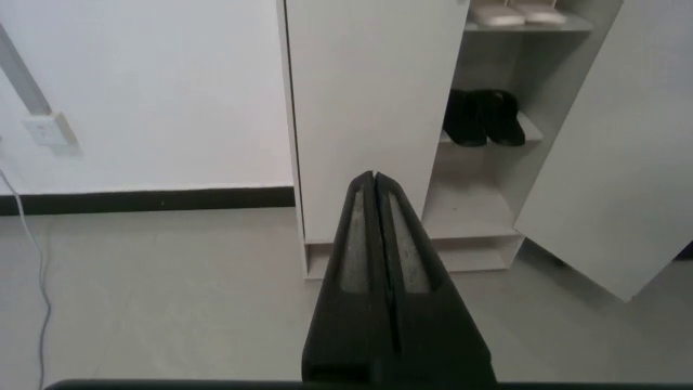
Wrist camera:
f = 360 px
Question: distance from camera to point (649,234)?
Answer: Estimated at 61.4cm.

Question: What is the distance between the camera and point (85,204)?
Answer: Roughly 99.7cm from the viewpoint.

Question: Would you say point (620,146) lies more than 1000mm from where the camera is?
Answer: No

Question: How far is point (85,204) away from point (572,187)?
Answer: About 122.4cm, straight-line.

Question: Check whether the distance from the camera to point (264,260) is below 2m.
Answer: Yes

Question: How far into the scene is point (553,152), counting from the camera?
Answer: The camera is 68.3cm from point (553,152).

